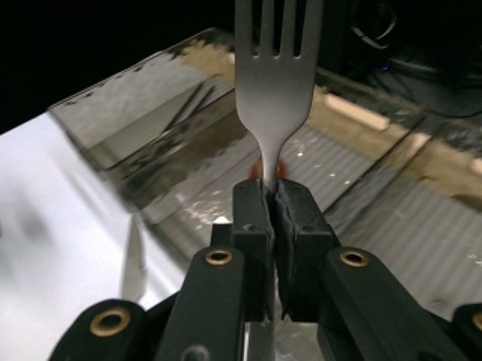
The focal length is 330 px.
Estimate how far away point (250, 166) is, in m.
0.393
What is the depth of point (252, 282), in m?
0.073
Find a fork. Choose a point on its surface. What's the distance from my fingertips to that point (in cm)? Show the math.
Where the fingertips would meet: at (260, 199), depth ≈ 11.2 cm
Fork: at (273, 77), depth ≈ 9.3 cm
Ahead = object depth − fingertip depth = 9.3 − 11.2 = -1.9 cm
Right of the fingertips ≈ 0.2 cm
Down from the fingertips ≈ -3.6 cm
Distance = √(ahead² + right² + down²) = √((-1.9)² + 0.2² + (-3.6)²) = 4.1 cm
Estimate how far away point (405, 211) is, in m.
0.325
